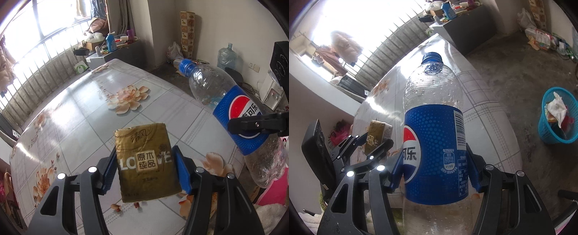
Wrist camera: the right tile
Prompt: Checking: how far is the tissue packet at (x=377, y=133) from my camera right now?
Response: Somewhere near 16.5 centimeters.

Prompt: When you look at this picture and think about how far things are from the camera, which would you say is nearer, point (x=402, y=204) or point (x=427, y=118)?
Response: Closer: point (x=427, y=118)

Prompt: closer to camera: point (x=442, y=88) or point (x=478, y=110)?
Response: Point (x=442, y=88) is nearer the lens.

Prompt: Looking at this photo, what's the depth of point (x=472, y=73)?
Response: Roughly 22.7 centimeters from the viewpoint.

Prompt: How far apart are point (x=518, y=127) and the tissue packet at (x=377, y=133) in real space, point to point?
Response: It comes to 64.9 centimeters.

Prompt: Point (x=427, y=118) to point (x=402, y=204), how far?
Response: That's roughly 20.4 centimeters.

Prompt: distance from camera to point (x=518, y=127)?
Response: Depth: 50.1 centimeters.

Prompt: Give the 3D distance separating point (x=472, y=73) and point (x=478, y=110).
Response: Around 10.2 centimeters.

